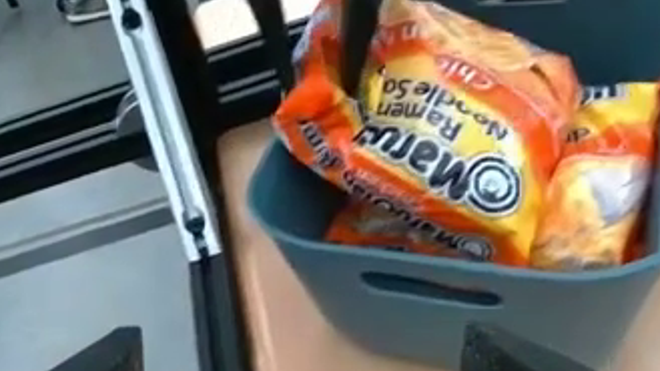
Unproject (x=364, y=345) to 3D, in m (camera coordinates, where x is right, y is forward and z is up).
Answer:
(0.014, 0.275, -0.068)

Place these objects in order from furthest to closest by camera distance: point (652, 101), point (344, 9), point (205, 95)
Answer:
point (205, 95)
point (652, 101)
point (344, 9)

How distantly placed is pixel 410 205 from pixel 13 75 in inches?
92.92

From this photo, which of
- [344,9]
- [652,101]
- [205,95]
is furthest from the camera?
[205,95]

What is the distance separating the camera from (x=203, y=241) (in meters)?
0.341

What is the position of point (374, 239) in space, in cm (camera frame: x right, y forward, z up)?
(1.8, 27.7, -2.3)

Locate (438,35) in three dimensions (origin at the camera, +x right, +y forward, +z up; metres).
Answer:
(0.043, 0.282, 0.061)

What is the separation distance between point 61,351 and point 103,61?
3.708ft

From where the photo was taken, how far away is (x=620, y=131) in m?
0.294

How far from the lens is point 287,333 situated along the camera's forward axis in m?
0.295

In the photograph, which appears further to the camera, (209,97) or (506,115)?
(209,97)

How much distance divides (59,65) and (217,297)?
217.2cm

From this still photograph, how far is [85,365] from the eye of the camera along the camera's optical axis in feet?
0.270

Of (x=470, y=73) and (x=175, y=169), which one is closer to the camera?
(x=470, y=73)

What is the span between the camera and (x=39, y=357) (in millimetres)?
1408

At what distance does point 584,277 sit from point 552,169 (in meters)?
0.083

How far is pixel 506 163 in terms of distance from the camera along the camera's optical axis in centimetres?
25.6

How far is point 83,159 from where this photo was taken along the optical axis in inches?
16.21

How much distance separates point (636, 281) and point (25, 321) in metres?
1.571

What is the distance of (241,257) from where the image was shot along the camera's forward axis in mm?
338

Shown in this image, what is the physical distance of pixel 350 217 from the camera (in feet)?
0.947

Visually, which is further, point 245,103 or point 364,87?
point 245,103

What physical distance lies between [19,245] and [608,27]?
1722mm
